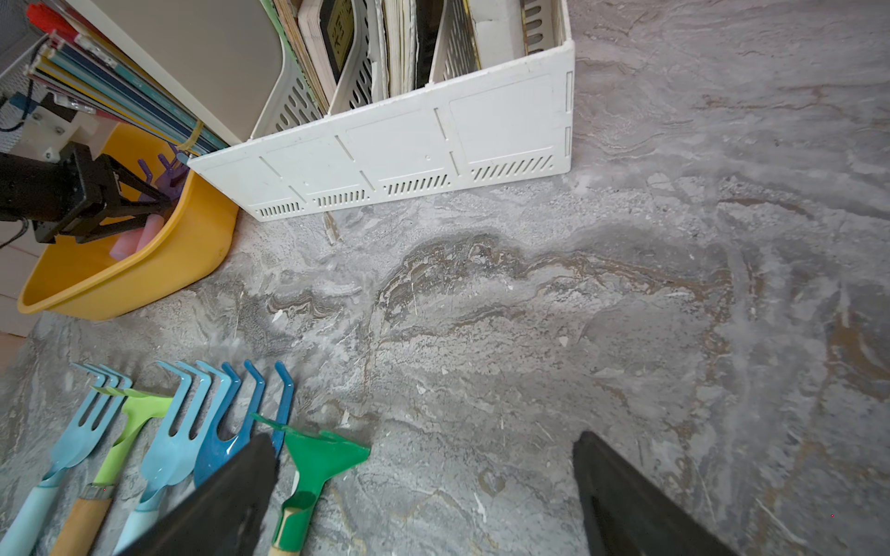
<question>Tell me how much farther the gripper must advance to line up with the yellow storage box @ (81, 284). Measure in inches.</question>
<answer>8.1 inches.</answer>
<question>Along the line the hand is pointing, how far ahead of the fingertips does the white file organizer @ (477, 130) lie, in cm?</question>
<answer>17.7 centimeters.</answer>
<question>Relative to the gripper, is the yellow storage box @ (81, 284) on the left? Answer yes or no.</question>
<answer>Yes.</answer>
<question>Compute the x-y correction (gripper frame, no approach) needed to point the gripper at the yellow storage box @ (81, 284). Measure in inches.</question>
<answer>13.6 inches left; 2.3 inches down.</answer>
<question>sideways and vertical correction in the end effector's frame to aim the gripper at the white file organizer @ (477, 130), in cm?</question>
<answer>3.4 centimeters right; 7.5 centimeters up.</answer>
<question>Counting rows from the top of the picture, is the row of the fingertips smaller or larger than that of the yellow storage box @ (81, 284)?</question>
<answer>Larger.</answer>
